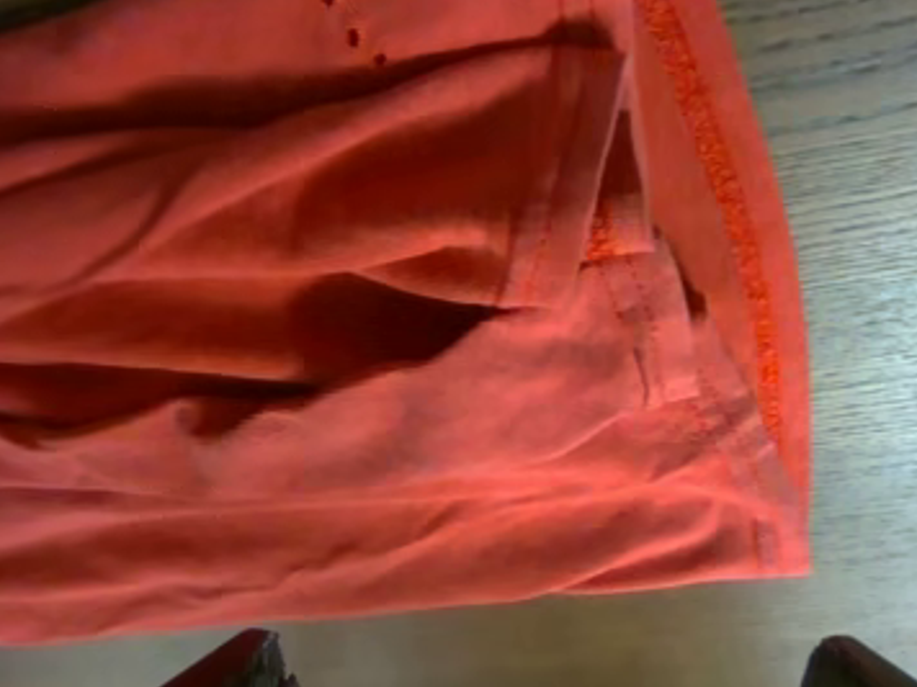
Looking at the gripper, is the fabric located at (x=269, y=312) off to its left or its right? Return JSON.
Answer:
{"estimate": "left"}
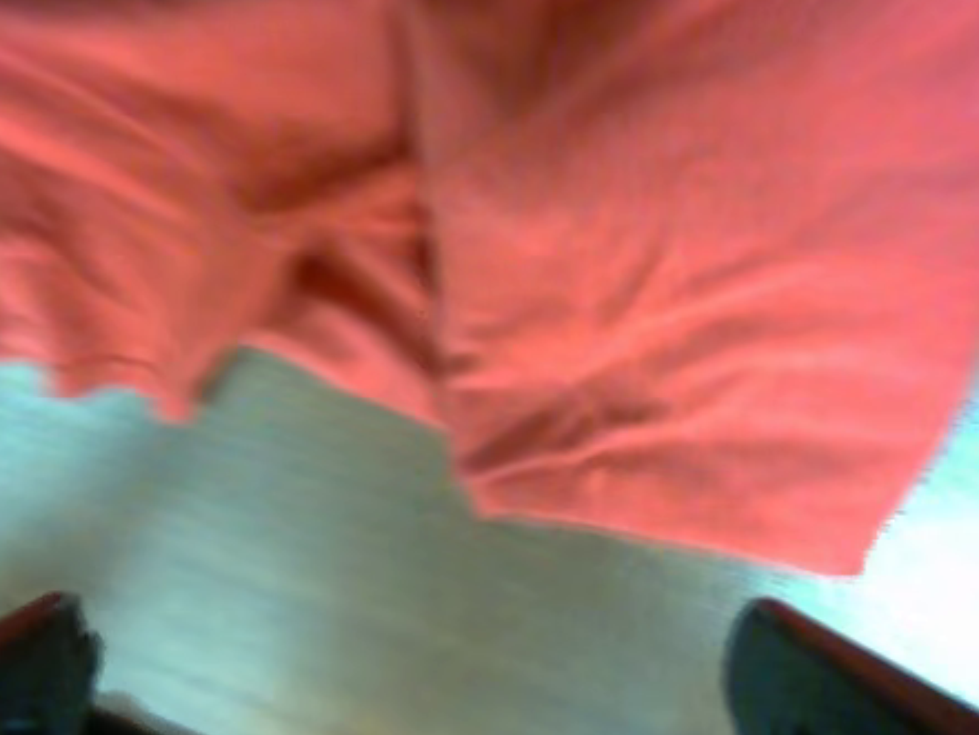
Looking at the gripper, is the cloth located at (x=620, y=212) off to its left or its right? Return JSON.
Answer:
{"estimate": "right"}
